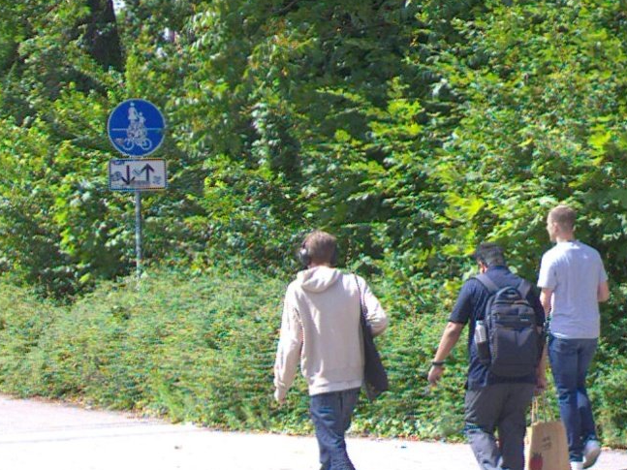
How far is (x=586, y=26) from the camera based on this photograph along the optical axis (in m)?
25.2

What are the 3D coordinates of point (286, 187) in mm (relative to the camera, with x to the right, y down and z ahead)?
(-252, -438, 30937)

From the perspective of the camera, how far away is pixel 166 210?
120 ft

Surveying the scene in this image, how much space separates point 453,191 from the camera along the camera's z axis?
28.5m

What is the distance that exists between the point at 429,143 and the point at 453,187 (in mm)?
865

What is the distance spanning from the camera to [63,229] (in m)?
39.6

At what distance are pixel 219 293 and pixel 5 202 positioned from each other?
13.4 metres

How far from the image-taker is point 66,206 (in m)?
39.1

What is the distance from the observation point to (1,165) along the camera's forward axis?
4004 centimetres

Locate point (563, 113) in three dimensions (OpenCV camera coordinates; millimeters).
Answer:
(1991, -961, 26479)

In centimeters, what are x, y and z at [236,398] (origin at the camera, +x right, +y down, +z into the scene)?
(-66, 140, 2854)

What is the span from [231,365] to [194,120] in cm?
631

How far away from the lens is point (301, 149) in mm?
32168

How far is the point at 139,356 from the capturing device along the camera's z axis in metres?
32.4

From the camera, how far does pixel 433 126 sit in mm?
28213
